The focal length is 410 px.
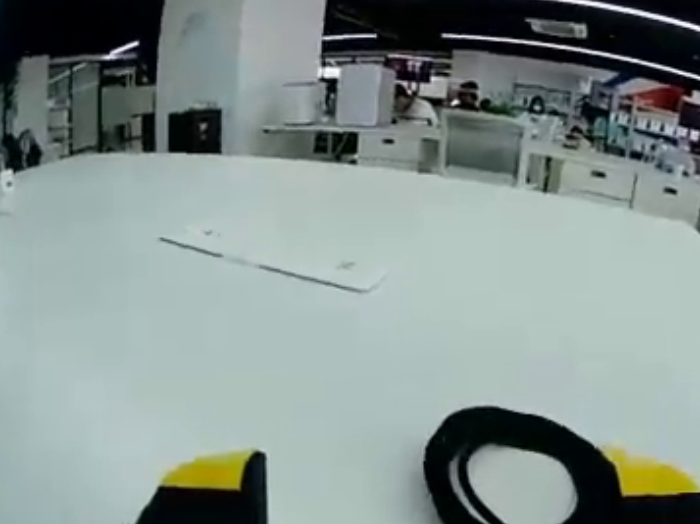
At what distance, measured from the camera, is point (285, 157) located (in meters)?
3.386

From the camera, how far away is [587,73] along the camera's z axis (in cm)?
469.0

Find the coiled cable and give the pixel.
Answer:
[516,493]

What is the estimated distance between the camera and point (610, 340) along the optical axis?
0.273 m

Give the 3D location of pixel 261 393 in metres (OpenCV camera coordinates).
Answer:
(-0.053, 0.075, 0.230)

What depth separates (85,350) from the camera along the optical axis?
26.0 cm

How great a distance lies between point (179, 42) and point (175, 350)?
11.732 ft

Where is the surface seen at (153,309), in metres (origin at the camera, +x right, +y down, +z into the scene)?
(-0.169, 0.037, 0.324)

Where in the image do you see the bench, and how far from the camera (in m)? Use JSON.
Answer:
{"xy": [171, 352], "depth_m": 0.266}

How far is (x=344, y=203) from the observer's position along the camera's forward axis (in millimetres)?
649

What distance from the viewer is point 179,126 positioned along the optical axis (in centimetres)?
285.3

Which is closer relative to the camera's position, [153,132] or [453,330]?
[453,330]

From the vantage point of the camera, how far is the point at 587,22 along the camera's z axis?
13.907ft

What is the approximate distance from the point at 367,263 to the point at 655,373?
0.919ft

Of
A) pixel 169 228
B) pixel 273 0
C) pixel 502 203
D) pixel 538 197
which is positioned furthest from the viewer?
pixel 273 0

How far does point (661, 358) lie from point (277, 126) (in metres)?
2.851

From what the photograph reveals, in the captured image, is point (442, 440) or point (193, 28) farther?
point (193, 28)

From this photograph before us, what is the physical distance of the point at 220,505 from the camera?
0.262 ft

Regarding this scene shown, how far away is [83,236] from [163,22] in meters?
3.526
